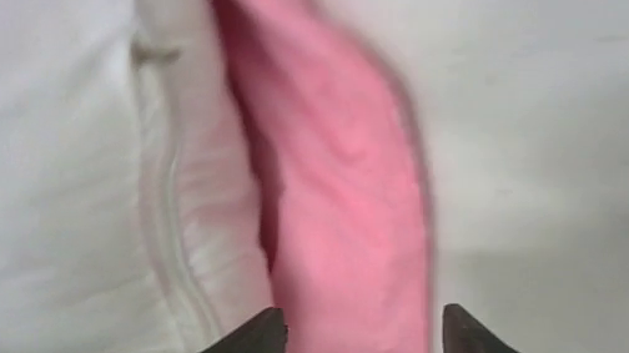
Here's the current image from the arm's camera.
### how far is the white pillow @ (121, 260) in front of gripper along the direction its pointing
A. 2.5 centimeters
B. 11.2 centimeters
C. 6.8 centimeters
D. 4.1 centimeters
C

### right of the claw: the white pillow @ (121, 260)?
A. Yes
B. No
B

